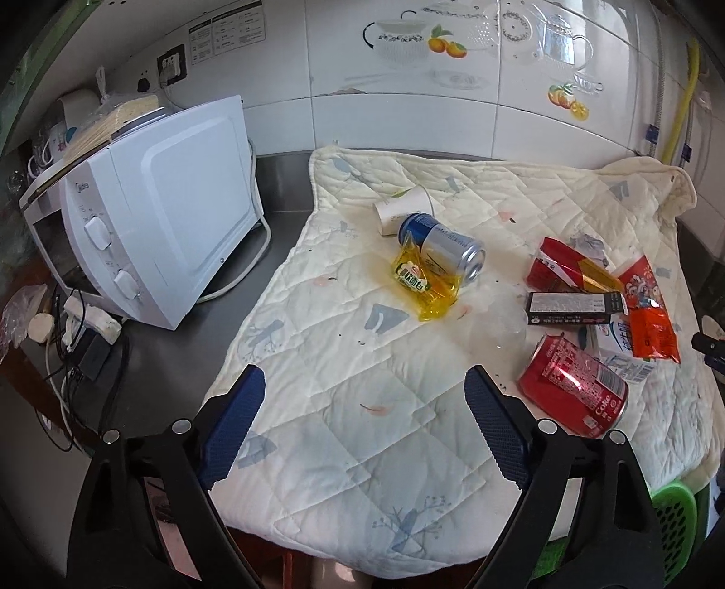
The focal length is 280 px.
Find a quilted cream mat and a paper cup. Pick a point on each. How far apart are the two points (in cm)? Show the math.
Quilted cream mat: at (345, 408), depth ≈ 23.6 cm
Paper cup: at (403, 210), depth ≈ 39.7 cm
Offset in the image plane ≈ 23.8 cm
Depth offset = 39.7 − 23.6 = 16.1 cm
Straight-line distance = √(offset in the image plane² + depth offset²) = √(23.8² + 16.1²) = 28.7 cm
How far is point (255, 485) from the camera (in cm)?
17.9
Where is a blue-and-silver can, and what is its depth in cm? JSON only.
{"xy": [442, 247], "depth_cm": 32.3}
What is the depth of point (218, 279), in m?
0.380
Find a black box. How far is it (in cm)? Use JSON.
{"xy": [576, 307], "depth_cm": 25.1}
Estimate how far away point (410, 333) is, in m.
0.296
